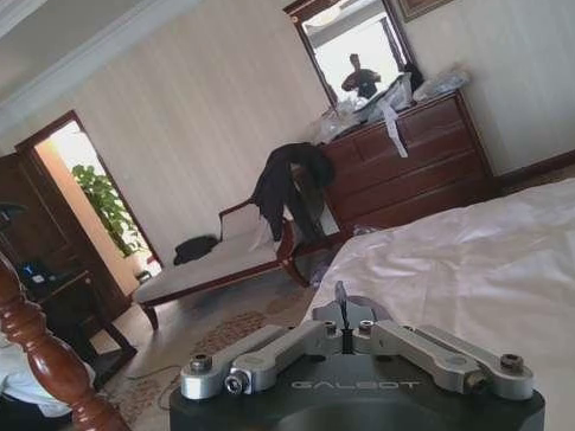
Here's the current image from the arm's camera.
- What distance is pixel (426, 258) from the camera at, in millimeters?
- Somewhere near 1432 millimeters.
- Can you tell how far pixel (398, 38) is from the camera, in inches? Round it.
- Depth: 129 inches.
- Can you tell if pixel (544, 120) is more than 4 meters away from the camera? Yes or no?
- no
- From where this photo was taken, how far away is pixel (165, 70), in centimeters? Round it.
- Depth: 407 centimeters.
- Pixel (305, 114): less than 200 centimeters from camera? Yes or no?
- no
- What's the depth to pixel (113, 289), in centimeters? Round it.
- The depth is 536 centimeters.
